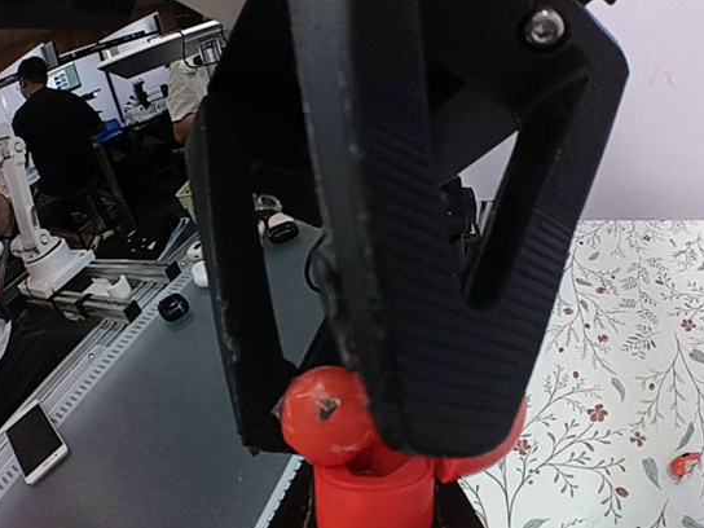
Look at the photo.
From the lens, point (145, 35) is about 139.1 inches away.
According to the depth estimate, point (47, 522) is 13.4 inches from the camera.
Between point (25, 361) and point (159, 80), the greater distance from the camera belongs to point (159, 80).
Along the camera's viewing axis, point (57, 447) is 16.8 inches out.
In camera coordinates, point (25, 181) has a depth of 27.5 inches.
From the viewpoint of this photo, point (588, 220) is 25.4 inches away.
